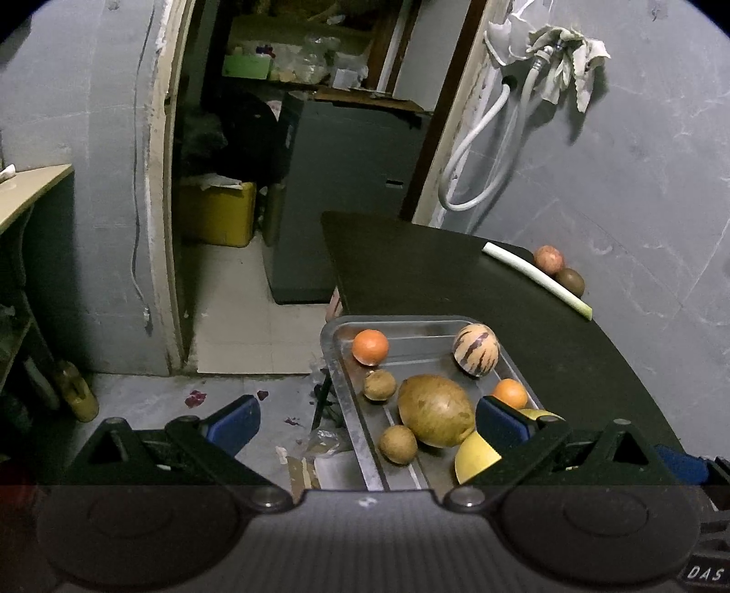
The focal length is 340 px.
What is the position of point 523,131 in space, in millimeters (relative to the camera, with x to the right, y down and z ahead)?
(392, -472, 708)

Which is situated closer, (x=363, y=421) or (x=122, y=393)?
(x=363, y=421)

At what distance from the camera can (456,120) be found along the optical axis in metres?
0.76

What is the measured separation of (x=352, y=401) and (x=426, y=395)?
0.196ft

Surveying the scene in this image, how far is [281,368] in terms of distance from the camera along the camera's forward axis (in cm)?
121.9

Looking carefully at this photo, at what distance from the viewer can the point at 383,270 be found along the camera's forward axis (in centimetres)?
46.4

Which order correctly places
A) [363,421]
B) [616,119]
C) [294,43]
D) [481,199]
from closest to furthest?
1. [363,421]
2. [616,119]
3. [481,199]
4. [294,43]

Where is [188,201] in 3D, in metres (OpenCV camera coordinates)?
(-0.895, -0.566, 1.441)

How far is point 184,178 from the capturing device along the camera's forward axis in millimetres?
1369

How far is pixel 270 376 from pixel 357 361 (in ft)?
3.10

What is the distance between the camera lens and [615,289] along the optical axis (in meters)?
0.51

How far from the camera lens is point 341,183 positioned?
117.9 cm

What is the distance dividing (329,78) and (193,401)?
5.940 ft

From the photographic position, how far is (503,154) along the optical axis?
2.537 feet

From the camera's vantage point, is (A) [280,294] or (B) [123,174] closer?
(B) [123,174]

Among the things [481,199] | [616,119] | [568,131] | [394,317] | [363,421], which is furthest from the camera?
[481,199]

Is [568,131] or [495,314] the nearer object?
[495,314]

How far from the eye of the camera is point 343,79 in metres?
1.57

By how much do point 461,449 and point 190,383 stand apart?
1.09 meters

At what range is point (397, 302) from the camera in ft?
1.37

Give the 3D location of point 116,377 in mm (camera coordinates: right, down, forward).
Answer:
(-918, 221, 965)

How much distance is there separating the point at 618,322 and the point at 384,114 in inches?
38.72

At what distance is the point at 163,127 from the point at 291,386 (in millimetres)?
930
